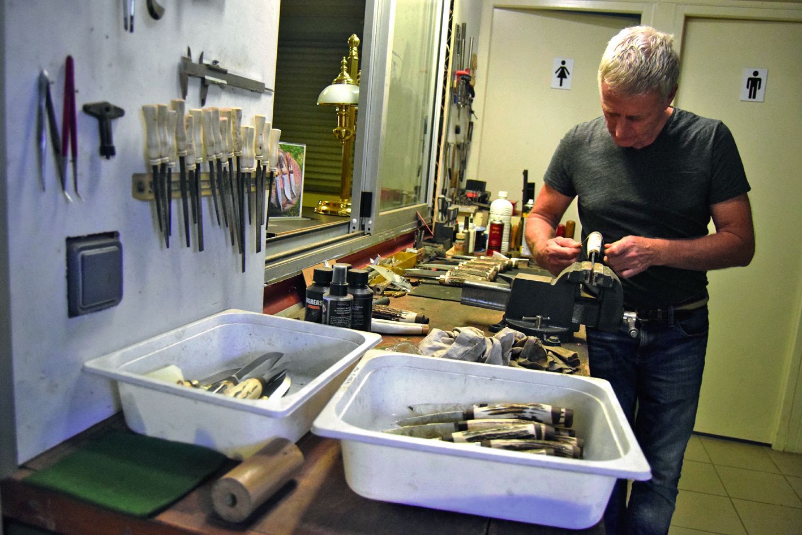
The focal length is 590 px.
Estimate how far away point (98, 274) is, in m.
0.880
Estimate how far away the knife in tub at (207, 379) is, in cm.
109.7
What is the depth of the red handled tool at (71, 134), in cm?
79.8
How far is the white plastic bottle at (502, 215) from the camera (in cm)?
323.8
